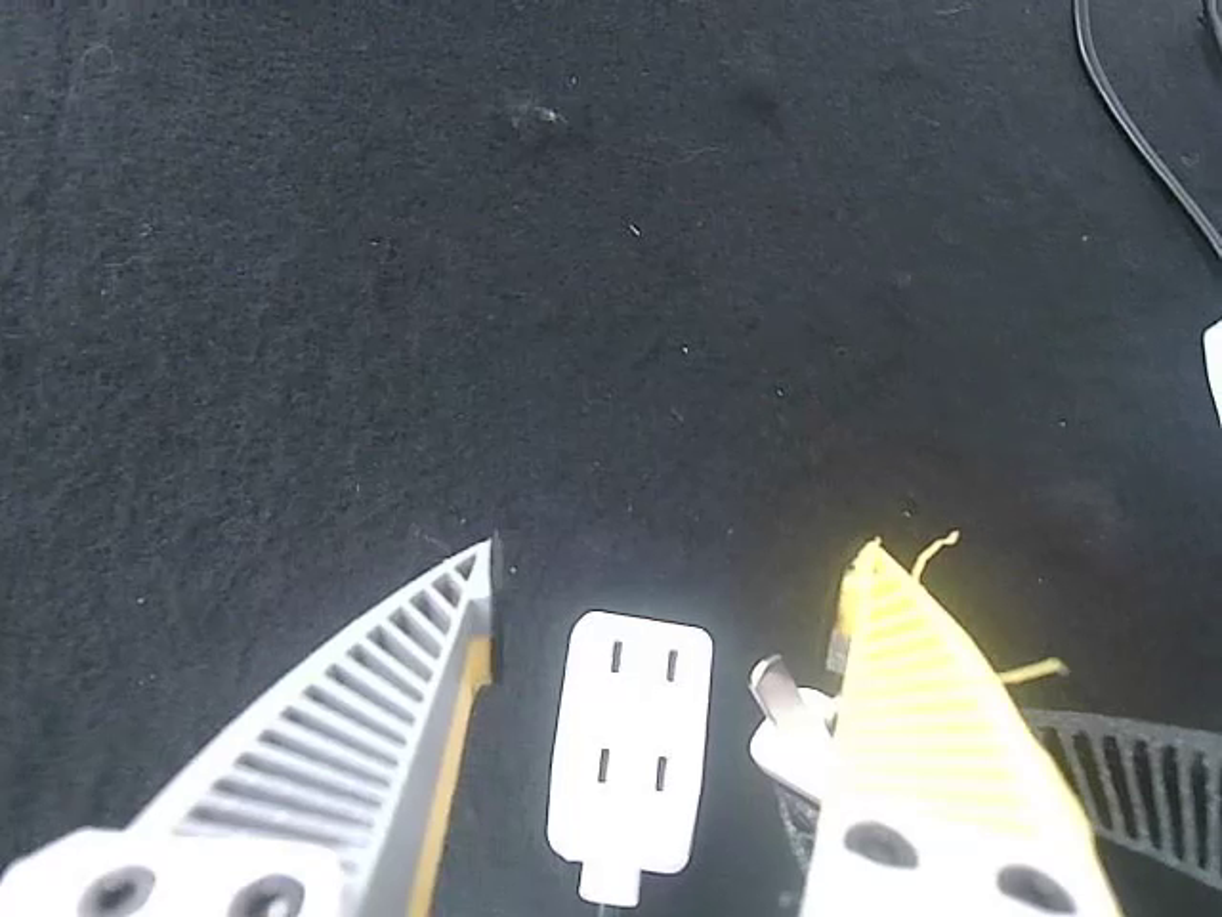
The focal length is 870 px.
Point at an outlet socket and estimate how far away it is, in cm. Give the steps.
Position in the image: (631, 746)
Edges: (552, 751), (703, 772)
Span in pixels = sqrt((703 - 552)^2 + (772 - 751)^2) = 152 px
Actual span ≈ 3.1 cm
Distance from the camera = focal length * actual span / span in pixels = 870 * 3.1 / 152 = 17.7 cm
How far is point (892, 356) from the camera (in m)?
0.248
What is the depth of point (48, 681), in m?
0.183
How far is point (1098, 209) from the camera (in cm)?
28.2
